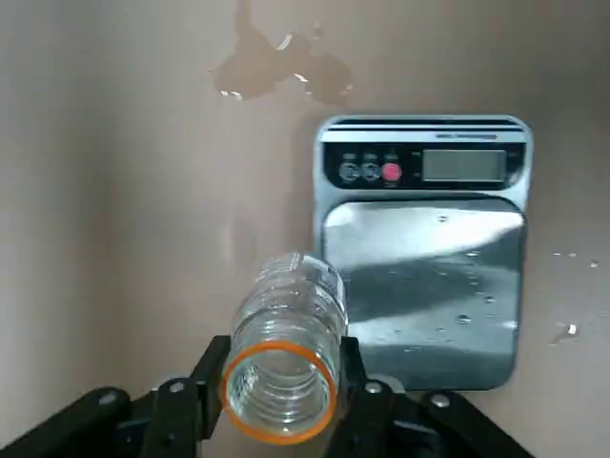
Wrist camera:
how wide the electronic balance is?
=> about 144 mm
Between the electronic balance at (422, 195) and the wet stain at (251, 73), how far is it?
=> about 151 mm
